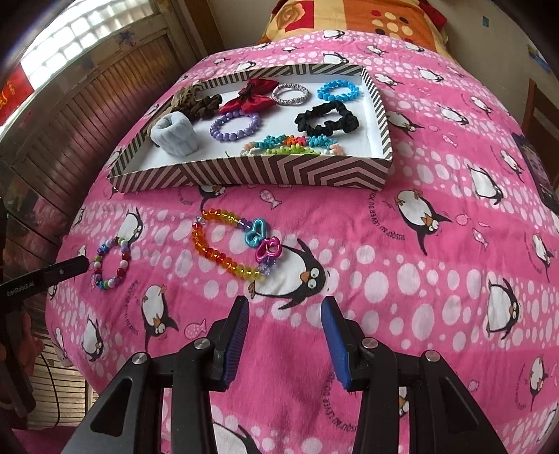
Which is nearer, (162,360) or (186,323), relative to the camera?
(162,360)

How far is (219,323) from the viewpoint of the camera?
0.093 m

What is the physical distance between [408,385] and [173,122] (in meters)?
0.321

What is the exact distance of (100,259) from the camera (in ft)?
0.646

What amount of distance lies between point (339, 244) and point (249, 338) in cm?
9.2

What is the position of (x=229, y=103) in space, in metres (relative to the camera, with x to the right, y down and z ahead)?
(-0.072, -0.202, 0.247)

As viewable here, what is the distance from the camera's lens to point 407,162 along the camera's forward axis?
0.571ft

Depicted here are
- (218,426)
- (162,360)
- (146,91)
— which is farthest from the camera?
(146,91)

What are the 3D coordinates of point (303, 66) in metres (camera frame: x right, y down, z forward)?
(0.034, -0.274, 0.239)

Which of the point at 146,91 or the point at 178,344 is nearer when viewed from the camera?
the point at 178,344

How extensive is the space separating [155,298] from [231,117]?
0.242 m

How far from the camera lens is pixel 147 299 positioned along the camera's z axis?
165 mm

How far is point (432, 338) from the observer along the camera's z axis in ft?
0.366

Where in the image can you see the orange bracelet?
(223, 244)

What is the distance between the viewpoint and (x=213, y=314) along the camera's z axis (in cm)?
14.9

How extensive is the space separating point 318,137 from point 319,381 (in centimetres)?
20.5

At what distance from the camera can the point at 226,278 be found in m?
0.159

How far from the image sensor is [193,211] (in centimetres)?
19.3
